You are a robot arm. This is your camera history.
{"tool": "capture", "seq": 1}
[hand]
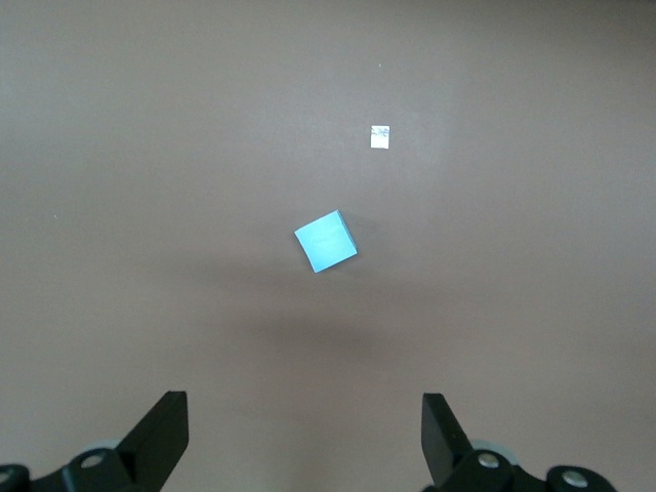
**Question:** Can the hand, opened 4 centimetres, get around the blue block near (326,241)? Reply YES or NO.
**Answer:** NO.

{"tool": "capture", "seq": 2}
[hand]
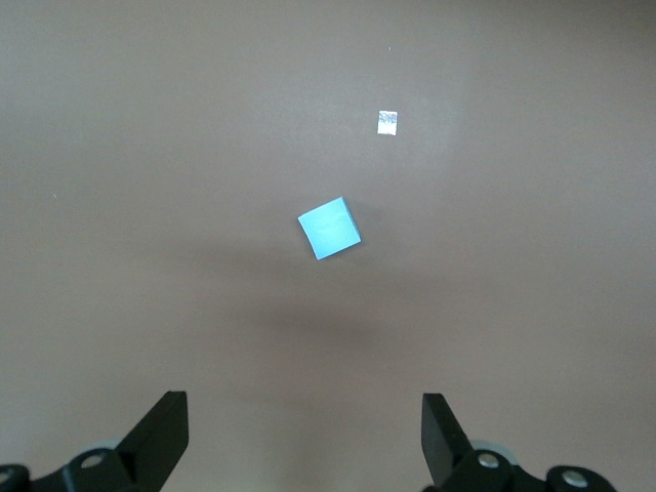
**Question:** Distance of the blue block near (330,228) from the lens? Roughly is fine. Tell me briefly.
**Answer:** 50 centimetres from the camera.

